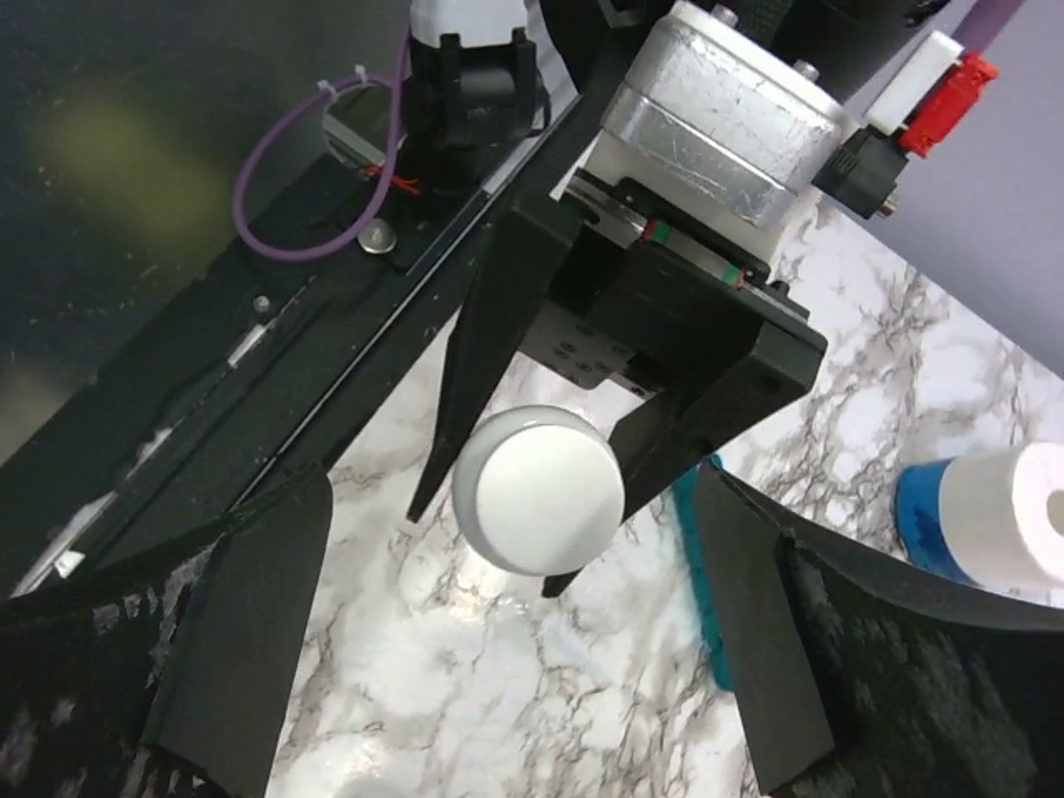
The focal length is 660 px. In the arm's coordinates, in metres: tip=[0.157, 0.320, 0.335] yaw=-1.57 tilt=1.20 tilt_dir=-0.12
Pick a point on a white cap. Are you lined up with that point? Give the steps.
White cap: pixel (537, 489)
Where the gripper would land if lowered straight down: (491, 501)
Offset right in the image ≈ 0.011 m
Offset up in the image ≈ 0.003 m
Image right, in the arm's axes = (cos(yaw), sin(yaw)) = (cos(-1.57), sin(-1.57)) = (0.001, -1.000)
Image up, in the arm's axes = (-sin(yaw), cos(yaw)) = (1.000, 0.001)
Move = offset right * image right + offset up * image up = 0.011 * (0.001, -1.000) + 0.003 * (1.000, 0.001) = (0.003, -0.011) m
Target = tip + move = (0.157, 0.320) + (0.003, -0.011) = (0.160, 0.309) m
Length of the move = sqrt(0.003^2 + (-0.011)^2) = 0.011 m
Lined up (within 0.02 m)? 0.011 < 0.02, so yes
